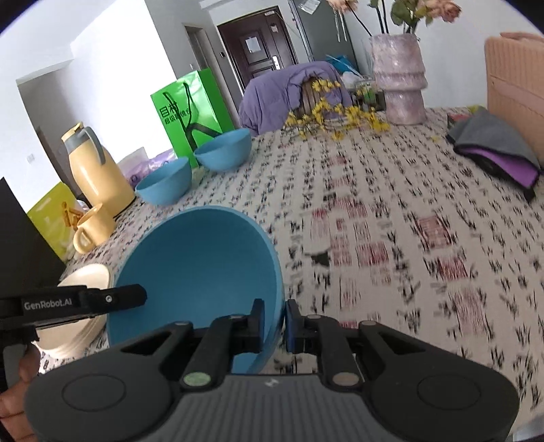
Tell me the distance between the camera and the spot at pixel (261,207). Answer in cm. -> 41.0 centimeters
How far are the spot at pixel (132,76) and the spot at pixel (222,327) from each other, in cm? -> 338.2 centimeters
Roughly how far is the spot at pixel (329,198) from the spot at pixel (250,56) in the actual scene, in cm? -> 488.9 centimeters
The spot at pixel (189,49): less than 400 centimeters from camera? -> yes
Given the spot at pixel (329,198) and the spot at pixel (250,56), return the one closer to the camera. -> the spot at pixel (329,198)
What's the camera depth reading for the spot at pixel (163,207), in cm? -> 55.7 centimeters
